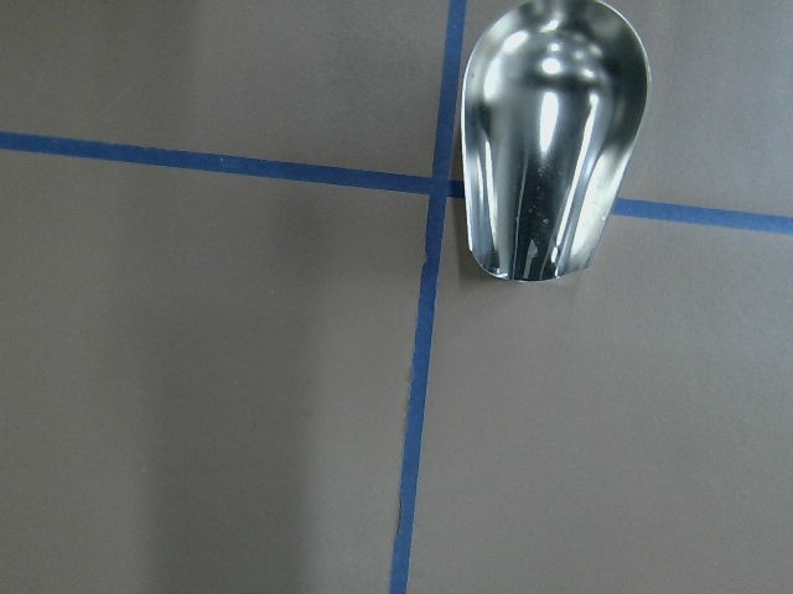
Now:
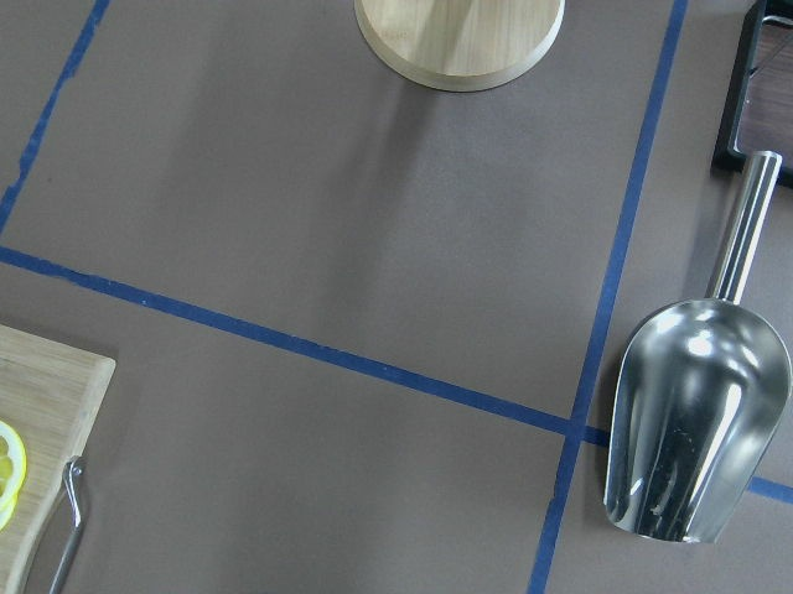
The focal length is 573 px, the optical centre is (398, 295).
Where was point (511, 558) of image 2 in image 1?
[391, 329]
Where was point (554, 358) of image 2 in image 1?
[407, 115]
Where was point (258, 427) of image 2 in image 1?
[98, 248]
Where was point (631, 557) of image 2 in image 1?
[513, 305]
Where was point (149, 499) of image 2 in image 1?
[0, 343]
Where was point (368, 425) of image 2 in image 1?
[217, 224]
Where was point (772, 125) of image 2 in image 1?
out of view
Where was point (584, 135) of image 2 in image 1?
out of view
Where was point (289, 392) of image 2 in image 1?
[122, 206]
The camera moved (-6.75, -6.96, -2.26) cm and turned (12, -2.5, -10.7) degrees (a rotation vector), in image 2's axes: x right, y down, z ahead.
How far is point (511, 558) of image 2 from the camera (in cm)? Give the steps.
In image 1: (391, 329)
Lens distortion: small
Corrected for the turn = (391, 329) rotated by (-12, 2.5, 10.7) degrees = (398, 452)
Disparity in x = 398 − 511 = -113 px
Pixels from centre = 398 − 398 = 0 px
Depth = (focal length × move right − pixels from centre × move ahead) ÷ disparity = (573 × (-6.75) − 0 × (-2.26)) ÷ (-113) = (-3867.75 − 0) ÷ (-113) = -3867.75 ÷ (-113) = 34.2 cm
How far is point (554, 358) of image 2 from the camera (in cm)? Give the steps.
In image 1: (407, 115)
Lens distortion: small
Corrected for the turn = (407, 115) rotated by (-12, 2.5, 10.7) degrees = (452, 246)
Disparity in y = 246 − 358 = -112 px
Pixels from centre = 246 − 295 = -49 px
Depth = (focal length × move down − pixels from centre × move ahead) ÷ disparity = (573 × (-6.96) − (-49) × (-2.26)) ÷ (-112) = (-3988.08 − 110.74) ÷ (-112) = -4098.82 ÷ (-112) = 36.6 cm
